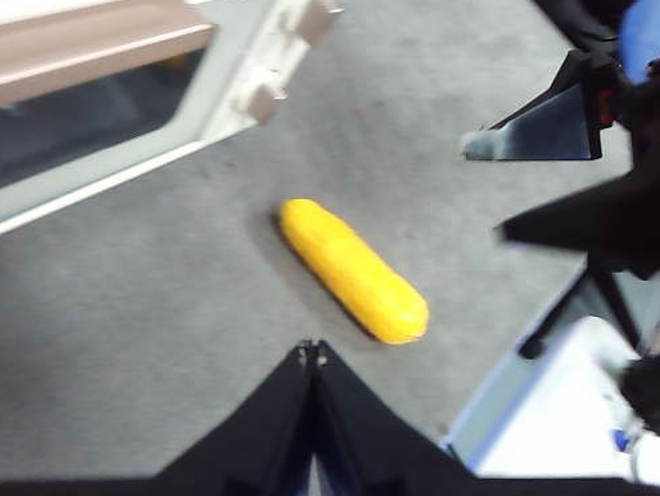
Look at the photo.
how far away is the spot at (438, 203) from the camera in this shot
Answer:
Roughly 56.1 cm
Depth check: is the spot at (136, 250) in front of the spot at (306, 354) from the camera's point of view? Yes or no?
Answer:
No
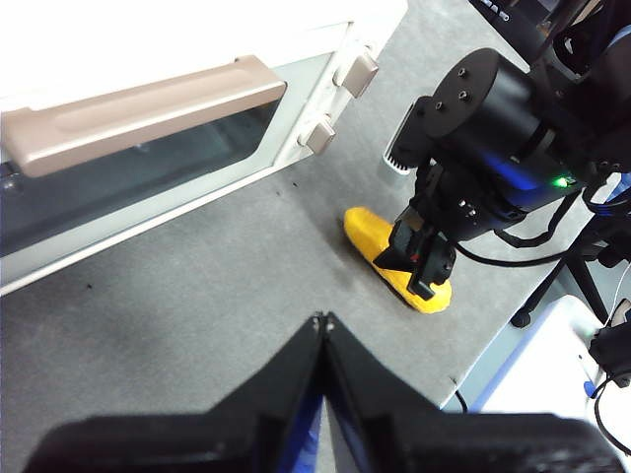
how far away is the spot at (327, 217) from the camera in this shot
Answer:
Roughly 46.7 cm
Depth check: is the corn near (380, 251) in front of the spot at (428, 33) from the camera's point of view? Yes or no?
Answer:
Yes
